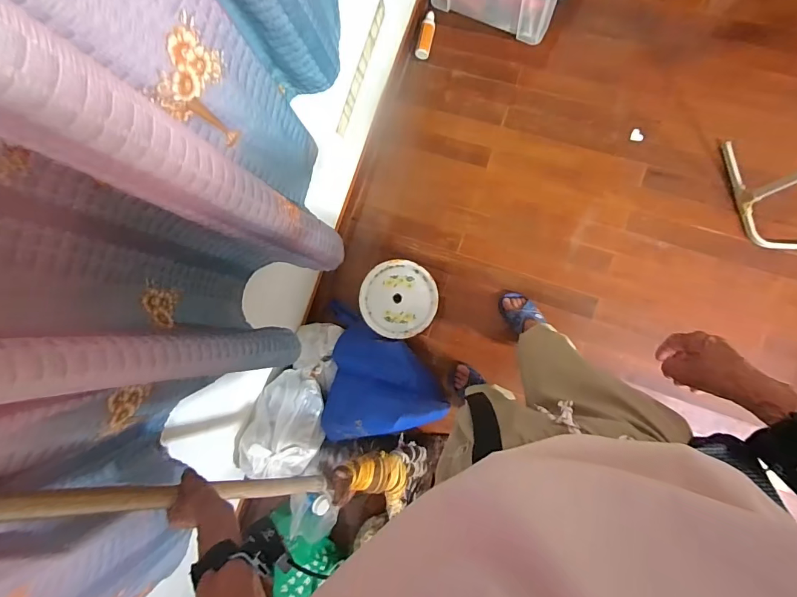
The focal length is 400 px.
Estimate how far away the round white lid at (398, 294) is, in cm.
104.6
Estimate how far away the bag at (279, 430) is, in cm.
105.5
